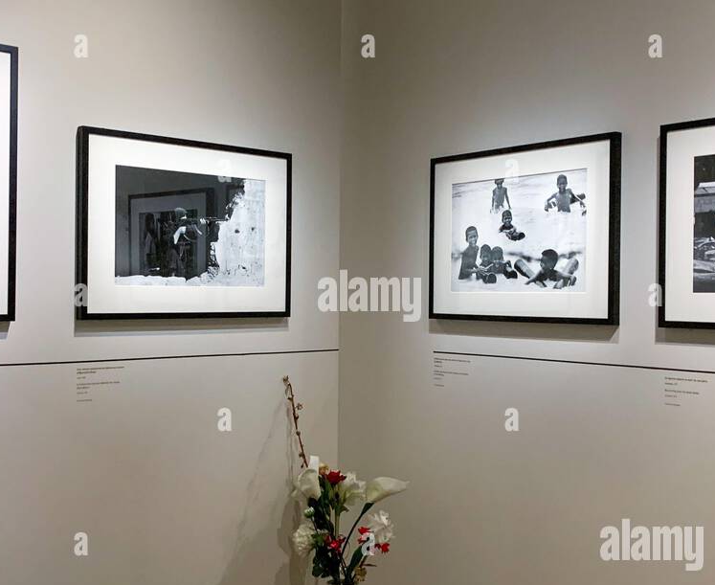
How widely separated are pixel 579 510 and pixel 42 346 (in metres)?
1.79

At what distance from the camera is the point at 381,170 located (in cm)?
361

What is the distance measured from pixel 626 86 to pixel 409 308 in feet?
3.78

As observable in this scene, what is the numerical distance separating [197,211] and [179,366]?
21.5 inches

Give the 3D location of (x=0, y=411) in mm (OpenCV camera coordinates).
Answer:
(-1079, 360, 2755)

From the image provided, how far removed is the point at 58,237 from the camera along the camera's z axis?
2.90 metres

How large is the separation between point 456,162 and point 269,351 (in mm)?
985

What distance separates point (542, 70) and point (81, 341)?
5.76ft

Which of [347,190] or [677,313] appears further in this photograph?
[347,190]

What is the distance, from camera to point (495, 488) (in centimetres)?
317

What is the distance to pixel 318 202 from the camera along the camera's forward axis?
362 centimetres

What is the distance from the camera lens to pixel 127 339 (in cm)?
305

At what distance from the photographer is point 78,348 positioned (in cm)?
294

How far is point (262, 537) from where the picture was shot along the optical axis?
340cm

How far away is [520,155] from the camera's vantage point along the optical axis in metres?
3.11

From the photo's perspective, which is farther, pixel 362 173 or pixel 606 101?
pixel 362 173

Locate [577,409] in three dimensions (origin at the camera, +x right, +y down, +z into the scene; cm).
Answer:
(71, 38, 292)

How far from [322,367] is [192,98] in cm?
114

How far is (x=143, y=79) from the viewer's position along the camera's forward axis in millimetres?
3103

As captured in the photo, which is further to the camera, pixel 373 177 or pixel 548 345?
pixel 373 177

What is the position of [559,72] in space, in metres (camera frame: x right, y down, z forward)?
(0.66, -0.72, 3.02)
